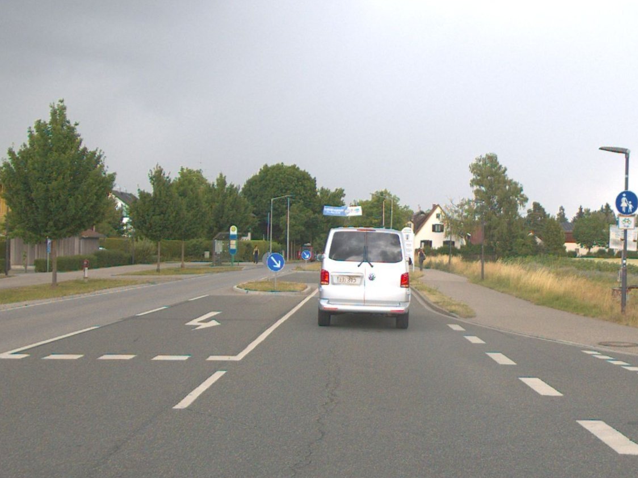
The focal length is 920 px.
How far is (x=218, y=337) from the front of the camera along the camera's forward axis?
52.5 feet

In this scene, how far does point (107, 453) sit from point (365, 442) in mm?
1973

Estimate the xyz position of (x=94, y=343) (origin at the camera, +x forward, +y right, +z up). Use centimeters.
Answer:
(1495, -358, -159)

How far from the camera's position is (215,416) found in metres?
8.43

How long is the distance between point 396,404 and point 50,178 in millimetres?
32185

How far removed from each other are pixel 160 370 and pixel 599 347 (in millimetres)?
8119

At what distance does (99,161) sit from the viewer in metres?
40.5

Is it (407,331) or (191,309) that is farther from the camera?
(191,309)

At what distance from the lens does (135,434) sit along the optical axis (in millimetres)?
7636

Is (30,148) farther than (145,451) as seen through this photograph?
Yes

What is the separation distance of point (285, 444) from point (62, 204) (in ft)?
108

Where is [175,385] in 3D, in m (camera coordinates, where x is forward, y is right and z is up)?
(10.31, -1.59, -1.56)

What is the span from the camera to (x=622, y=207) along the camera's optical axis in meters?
22.3

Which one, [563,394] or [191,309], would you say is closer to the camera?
[563,394]

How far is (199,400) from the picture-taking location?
30.7 feet

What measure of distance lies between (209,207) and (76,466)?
60949 millimetres

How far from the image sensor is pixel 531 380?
36.0 ft

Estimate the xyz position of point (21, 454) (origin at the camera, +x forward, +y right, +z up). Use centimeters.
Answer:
(696, -220, -153)

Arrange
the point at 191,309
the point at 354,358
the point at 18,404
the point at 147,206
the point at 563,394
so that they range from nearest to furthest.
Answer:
the point at 18,404
the point at 563,394
the point at 354,358
the point at 191,309
the point at 147,206

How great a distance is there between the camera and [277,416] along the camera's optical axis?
8.40 meters

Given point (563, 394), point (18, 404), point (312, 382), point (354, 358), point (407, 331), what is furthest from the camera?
point (407, 331)

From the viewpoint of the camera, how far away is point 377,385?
10448 mm

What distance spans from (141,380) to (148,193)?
48.3m
